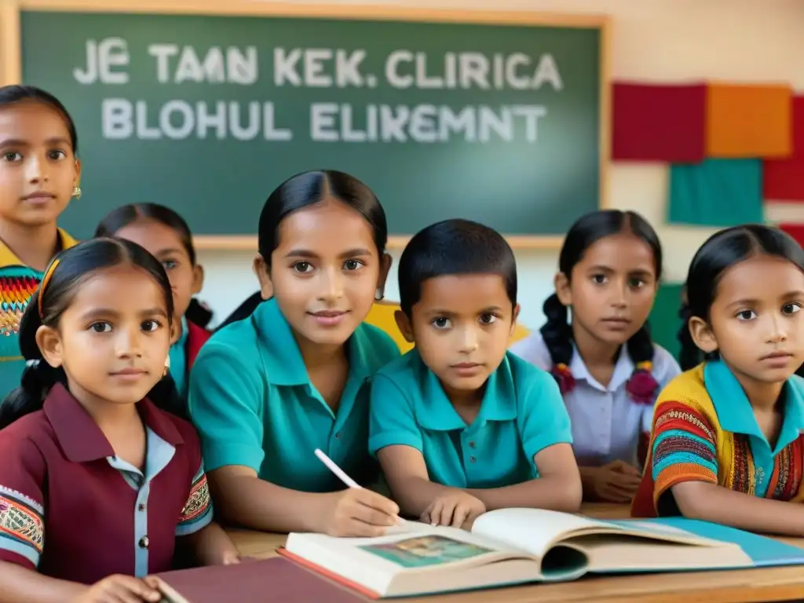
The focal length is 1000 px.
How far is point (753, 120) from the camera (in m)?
3.412
